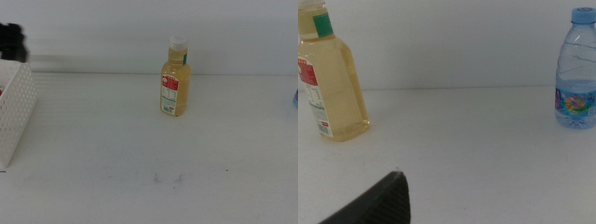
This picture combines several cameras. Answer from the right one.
Distance from the jaw tips to the juice bottle @ (324, 63) along the approach axis in inches?
13.2 inches.

What lateral offset separates the juice bottle @ (324, 63) from the gripper's fingertips in inches?
Left by 9.0 inches.

